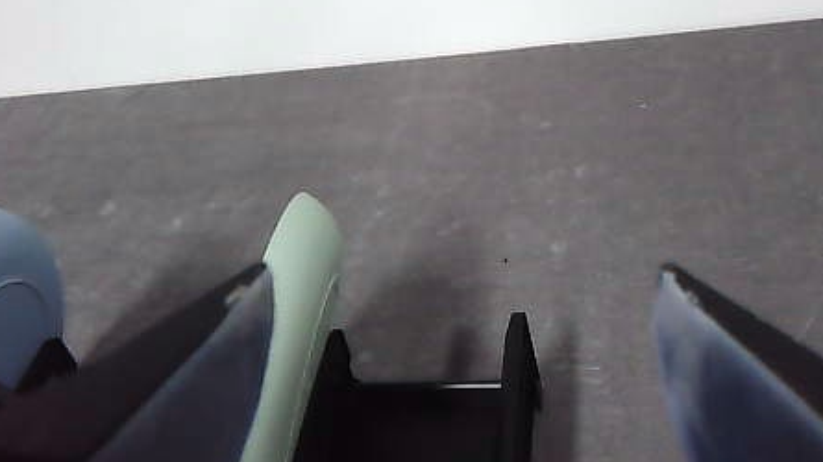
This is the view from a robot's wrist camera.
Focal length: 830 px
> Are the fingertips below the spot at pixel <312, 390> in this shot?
no
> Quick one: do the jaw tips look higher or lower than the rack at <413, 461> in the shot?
higher
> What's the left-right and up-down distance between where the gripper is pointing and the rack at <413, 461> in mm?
left: 31 mm / down: 296 mm
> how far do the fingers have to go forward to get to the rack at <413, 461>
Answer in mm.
roughly 276 mm
